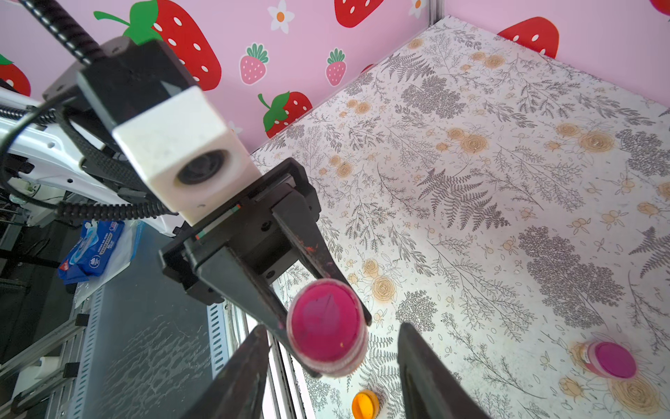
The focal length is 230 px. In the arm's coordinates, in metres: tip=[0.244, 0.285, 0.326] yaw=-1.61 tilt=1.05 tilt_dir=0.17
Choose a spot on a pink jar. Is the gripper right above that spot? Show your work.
Pink jar: pixel (326, 328)
Spot straight below the gripper: (332, 339)
Gap right in the image ≈ 0.000 m
Gap up in the image ≈ 0.004 m
Image right, in the arm's axes = (cos(yaw), sin(yaw)) = (cos(-1.61), sin(-1.61)) = (-0.039, -0.999)
Image up, in the arm's axes = (-sin(yaw), cos(yaw)) = (0.999, -0.039)
Move = gap right × image right + gap up × image up = 0.000 × (-0.039, -0.999) + 0.004 × (0.999, -0.039) = (0.004, 0.000) m
Goal = tip + move = (0.244, 0.285) + (0.004, 0.000) = (0.248, 0.285) m
Distance to move = √(0.004² + 0.000²) = 0.004 m
Lined up (within 0.02 m)? 0.004 < 0.02, so yes
